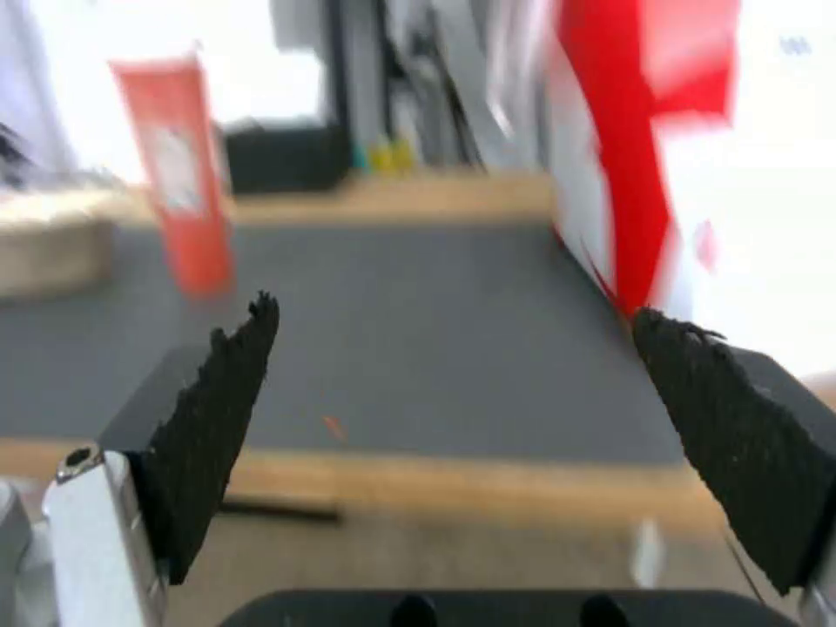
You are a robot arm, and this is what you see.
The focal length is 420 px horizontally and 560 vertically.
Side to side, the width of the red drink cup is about 2.7 inches.
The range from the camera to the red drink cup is 15.7 inches.
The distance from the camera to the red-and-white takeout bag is 10.9 inches.
